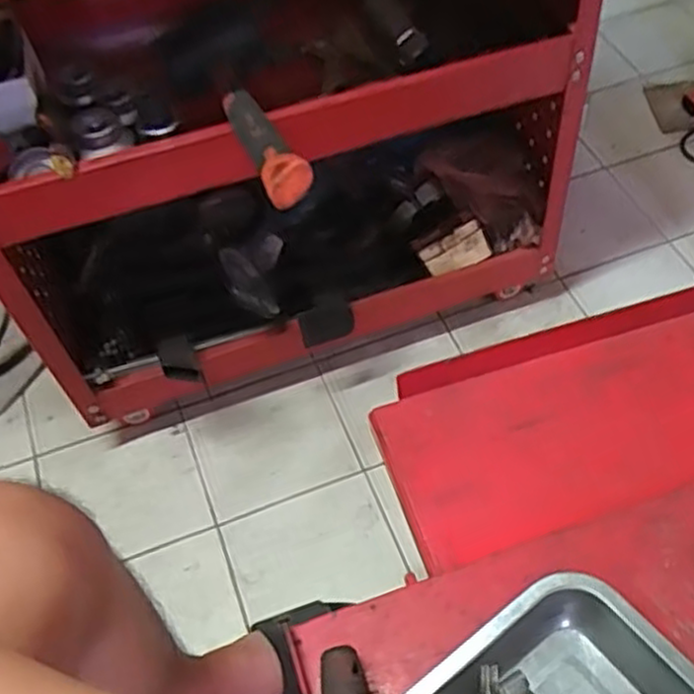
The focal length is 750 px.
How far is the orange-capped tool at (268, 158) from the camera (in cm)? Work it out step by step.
Edges: (238, 90), (299, 204)
True size parallel to the image plane ~ 11.8 cm
Size in pixels = sqrt((299 - 238)**2 + (204 - 90)**2) = 129 px
Depth = focal length * true size / size in pixels = 750 * 11.8 / 129 = 68.6 cm
